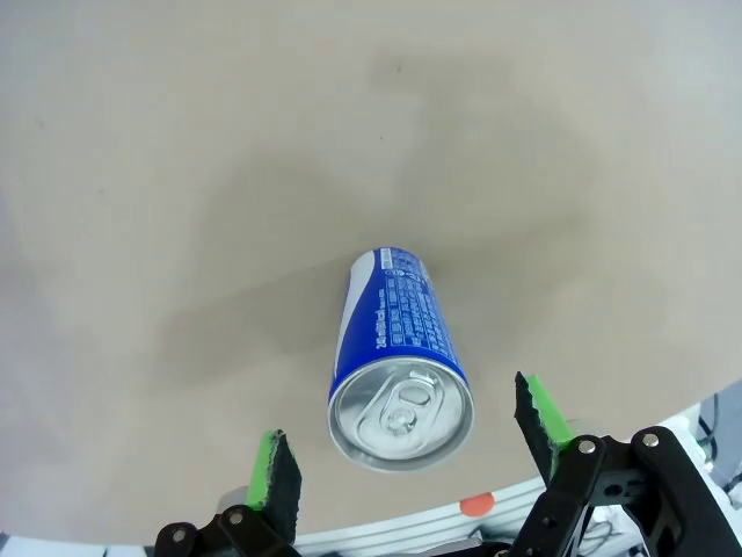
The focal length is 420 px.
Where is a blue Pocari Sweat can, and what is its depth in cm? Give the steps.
Pixel: (400, 412)
Edge pixels: (335, 359), (457, 359)
Size in the image = 457 − 335 = 122 px
True size ≈ 4.3 cm
Depth = focal length × true size / size in the image = 420 × 4.3 / 122 = 14.8 cm
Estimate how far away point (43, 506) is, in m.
0.382
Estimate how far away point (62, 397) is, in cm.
30.4
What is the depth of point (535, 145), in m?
0.229
